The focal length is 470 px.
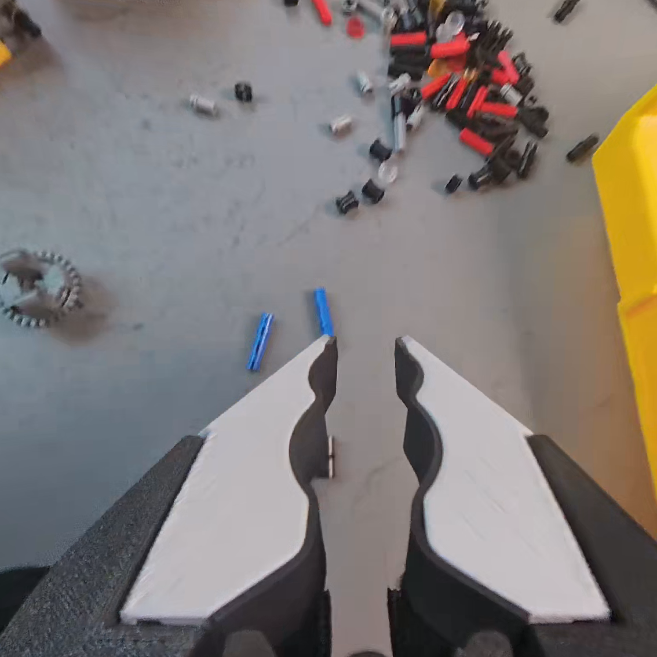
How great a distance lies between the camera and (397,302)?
0.199 m

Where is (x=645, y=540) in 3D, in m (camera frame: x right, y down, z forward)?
(0.050, 0.033, 0.065)

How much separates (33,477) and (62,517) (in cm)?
1.9

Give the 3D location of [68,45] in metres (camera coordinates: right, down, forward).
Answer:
(-0.108, -0.117, 0.228)

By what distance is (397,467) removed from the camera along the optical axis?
0.181m

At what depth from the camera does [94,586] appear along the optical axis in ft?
0.215

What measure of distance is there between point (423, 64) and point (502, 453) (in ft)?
0.650

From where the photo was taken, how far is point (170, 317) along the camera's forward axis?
0.646 feet

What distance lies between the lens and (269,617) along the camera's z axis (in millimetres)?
64

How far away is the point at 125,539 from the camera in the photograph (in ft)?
0.238

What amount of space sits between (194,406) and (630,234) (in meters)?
0.176

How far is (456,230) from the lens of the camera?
208 millimetres

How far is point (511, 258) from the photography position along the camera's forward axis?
0.204 metres

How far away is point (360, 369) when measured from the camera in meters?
0.191

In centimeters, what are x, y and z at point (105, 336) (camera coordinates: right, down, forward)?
(-8.6, 0.5, 19.5)
